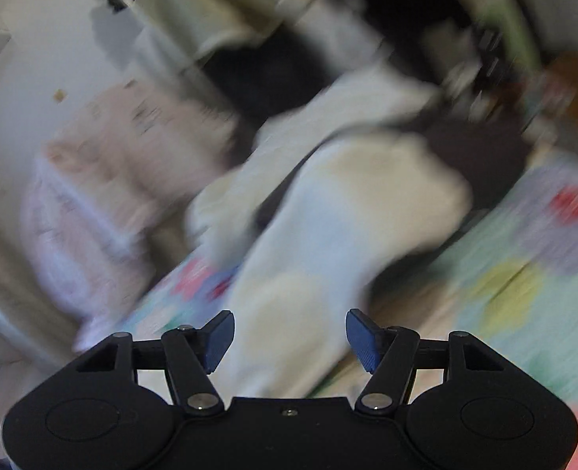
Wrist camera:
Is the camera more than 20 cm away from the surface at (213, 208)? yes
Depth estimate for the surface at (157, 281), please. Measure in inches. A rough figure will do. 33
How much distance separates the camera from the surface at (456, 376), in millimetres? 60
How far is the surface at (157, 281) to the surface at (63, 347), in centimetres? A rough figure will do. 80
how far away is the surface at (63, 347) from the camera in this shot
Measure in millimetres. 1029
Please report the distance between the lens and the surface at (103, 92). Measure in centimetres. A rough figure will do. 78
